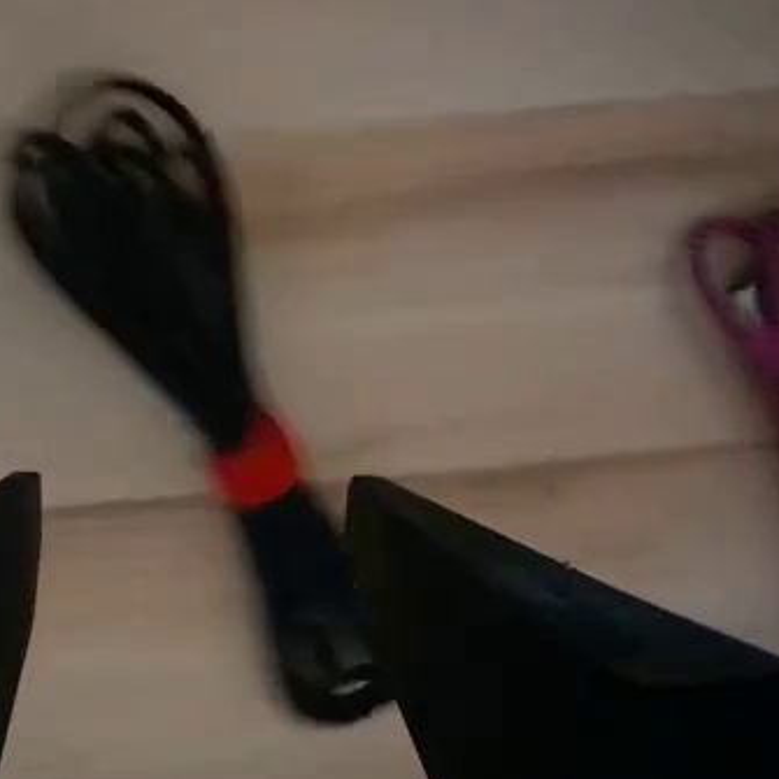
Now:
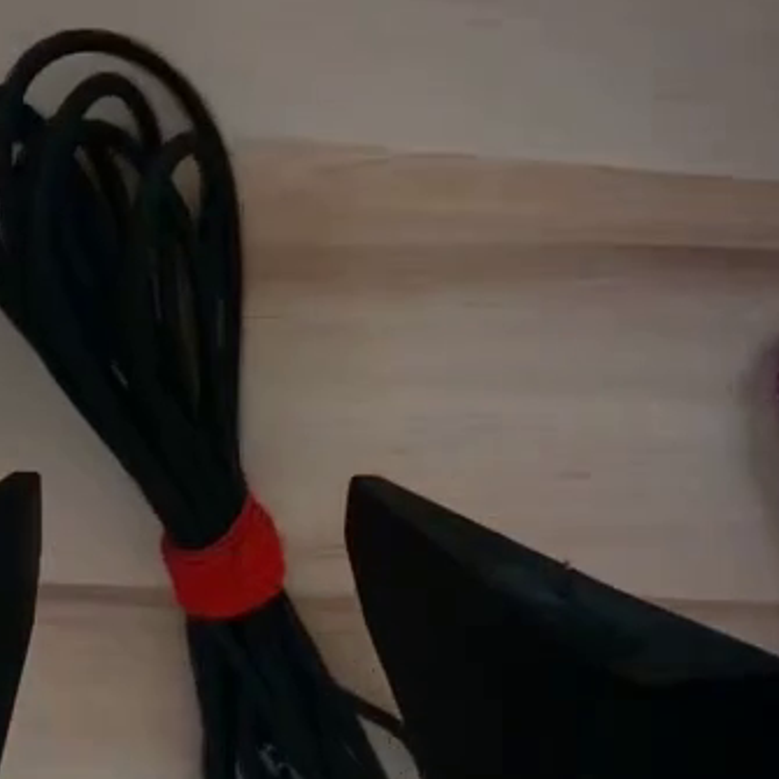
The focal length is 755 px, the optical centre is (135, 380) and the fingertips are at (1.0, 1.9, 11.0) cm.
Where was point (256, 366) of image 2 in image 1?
[267, 304]
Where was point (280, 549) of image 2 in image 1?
[291, 449]
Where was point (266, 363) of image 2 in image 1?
[275, 301]
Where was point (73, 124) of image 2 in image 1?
[98, 149]
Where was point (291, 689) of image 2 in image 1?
[315, 567]
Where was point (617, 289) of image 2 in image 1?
[547, 204]
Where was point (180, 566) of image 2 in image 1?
[221, 467]
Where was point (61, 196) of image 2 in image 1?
[98, 206]
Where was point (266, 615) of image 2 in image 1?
[287, 502]
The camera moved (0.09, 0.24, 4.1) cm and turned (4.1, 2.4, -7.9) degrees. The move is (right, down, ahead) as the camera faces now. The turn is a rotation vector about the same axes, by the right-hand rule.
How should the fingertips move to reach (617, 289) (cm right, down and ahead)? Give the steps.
Same point in image 1: (547, 204)
Lens distortion: small
Without the rotation = (547, 204) rotated by (-4.1, -2.4, 7.9) degrees = (518, 317)
Shift in x = 518 - 617 = -99 px
Pixels from centre = 518 - 135 = 383 px
Depth = (focal length × move right - pixels from centre × move ahead) / shift = (755 × 0.09 - 383 × 4.1) / (-99) = (67.95 - 1570.3) / (-99) = -1502.35 / (-99) = 15.2 cm
Right of the camera = (x - centre x) × depth / focal length = (617 - 135) × 15.2 / 755 = 9.7 cm
Down from the camera = (y - centre y) × depth / focal length = (289 - 380) × 15.2 / 755 = -1.8 cm
Offset = (right, down, depth) - fingertips = (9.7, -1.8, 15.2) - (1.0, 1.9, 11.0) = (8.7, -3.7, 4.2) cm
Between the fingers? no
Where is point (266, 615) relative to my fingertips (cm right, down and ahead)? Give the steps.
Same point in image 1: (287, 502)
Lens distortion: small
Without the rotation = (287, 502) rotated by (-4.1, -2.4, 7.9) degrees = (234, 575)
Shift in y = 575 - 615 = -40 px
Pixels from centre = 575 - 380 = 195 px
Depth = (focal length × move down - pixels from centre × move ahead) / shift = (755 × 0.24 - 195 × 4.1) / (-40) = (181.2 - 799.5) / (-40) = -618.3 / (-40) = 15.5 cm
Right of the camera = (x - centre x) × depth / focal length = (266 - 135) × 15.5 / 755 = 2.7 cm
Down from the camera = (y - centre y) × depth / focal length = (615 - 380) × 15.5 / 755 = 4.8 cm
Offset = (right, down, depth) - fingertips = (2.7, 4.8, 15.5) - (1.0, 1.9, 11.0) = (1.7, 2.9, 4.5) cm
Between the fingers? no
